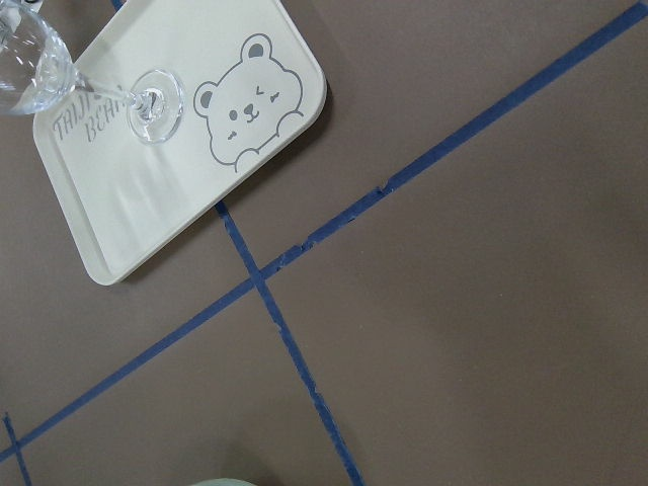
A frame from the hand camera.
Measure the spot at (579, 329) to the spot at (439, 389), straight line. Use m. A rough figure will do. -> 0.10 metres.
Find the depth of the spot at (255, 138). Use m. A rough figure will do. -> 0.39 metres.
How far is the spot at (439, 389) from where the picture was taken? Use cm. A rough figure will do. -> 33 centimetres.
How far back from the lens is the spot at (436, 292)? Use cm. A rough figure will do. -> 33 centimetres.
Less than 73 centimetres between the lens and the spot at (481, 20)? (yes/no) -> Yes.
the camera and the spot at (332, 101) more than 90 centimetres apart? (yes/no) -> No.
